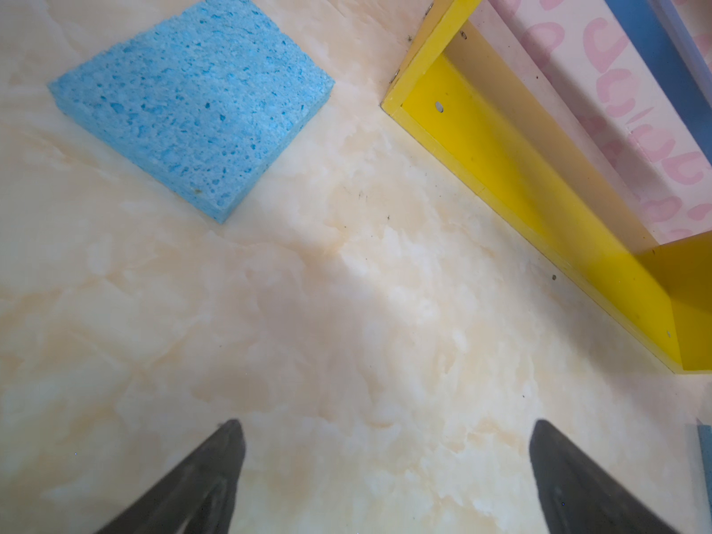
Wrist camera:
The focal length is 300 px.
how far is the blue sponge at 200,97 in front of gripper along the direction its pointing It's 10.7 cm.
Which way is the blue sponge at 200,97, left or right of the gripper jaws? Confirmed: left.
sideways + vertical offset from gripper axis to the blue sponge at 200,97 It's 8.9 cm left and 9.2 cm up in the gripper's frame.
